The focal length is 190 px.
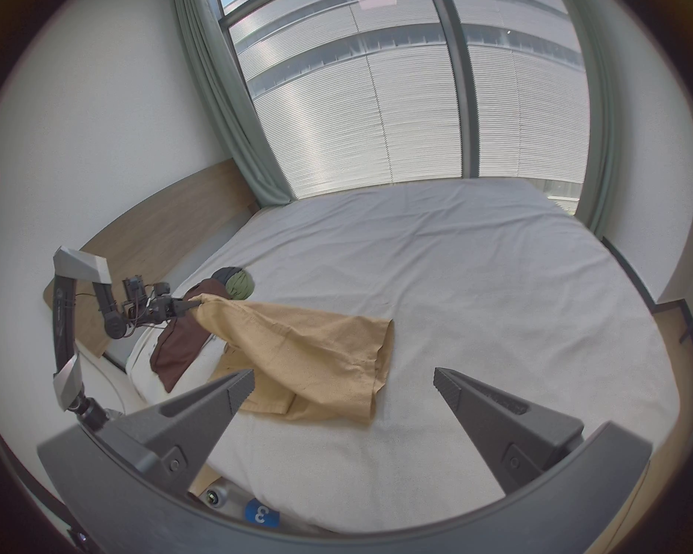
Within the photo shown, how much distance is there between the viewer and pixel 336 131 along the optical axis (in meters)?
1.093

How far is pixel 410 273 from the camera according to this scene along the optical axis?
51.4cm

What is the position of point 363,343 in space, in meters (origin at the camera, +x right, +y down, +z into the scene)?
(0.034, 0.131, 0.368)

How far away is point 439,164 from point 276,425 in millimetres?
1553

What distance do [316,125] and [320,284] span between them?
116.9cm

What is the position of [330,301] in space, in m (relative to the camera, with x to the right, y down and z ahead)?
(-0.044, 0.066, 0.512)

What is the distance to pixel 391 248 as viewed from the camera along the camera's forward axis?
2.046 ft

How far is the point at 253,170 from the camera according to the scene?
118.7 cm

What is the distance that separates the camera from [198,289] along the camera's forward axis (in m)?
0.636

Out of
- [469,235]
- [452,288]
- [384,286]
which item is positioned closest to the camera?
[452,288]

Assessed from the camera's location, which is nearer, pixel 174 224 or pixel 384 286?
pixel 384 286

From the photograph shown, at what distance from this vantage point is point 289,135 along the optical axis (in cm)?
113.7

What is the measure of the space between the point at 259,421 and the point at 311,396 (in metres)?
0.149

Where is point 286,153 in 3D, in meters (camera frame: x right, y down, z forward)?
(-0.441, -0.907, 1.224)

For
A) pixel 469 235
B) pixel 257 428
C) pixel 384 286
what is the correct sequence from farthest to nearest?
pixel 469 235
pixel 384 286
pixel 257 428

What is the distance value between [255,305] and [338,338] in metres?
0.217

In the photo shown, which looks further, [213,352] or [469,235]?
[469,235]

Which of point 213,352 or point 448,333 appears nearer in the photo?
point 448,333

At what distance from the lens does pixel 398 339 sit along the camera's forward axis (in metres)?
0.381

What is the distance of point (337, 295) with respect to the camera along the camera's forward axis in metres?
0.521

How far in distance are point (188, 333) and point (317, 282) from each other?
0.468m

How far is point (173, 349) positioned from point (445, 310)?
0.795m

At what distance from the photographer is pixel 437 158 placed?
1104 mm
